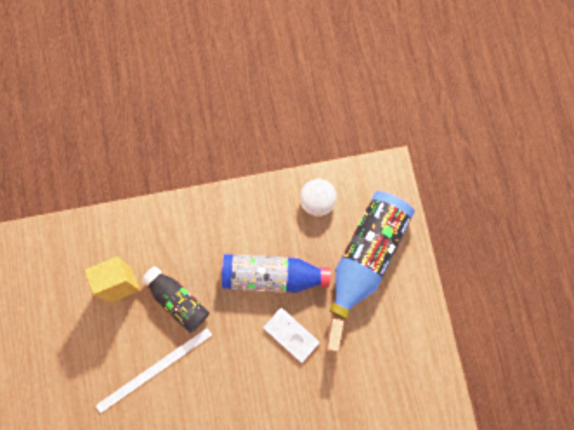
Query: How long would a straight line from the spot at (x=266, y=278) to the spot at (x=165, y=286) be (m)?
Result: 0.152
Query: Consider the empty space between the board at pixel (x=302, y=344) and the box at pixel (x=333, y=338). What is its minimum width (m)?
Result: 0.011
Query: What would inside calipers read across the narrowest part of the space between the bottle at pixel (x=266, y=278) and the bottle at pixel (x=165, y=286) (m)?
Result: 0.038
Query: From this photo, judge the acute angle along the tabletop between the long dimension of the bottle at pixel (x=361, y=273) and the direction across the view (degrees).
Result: 63
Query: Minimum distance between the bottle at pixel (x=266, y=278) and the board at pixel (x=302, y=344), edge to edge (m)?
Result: 0.025
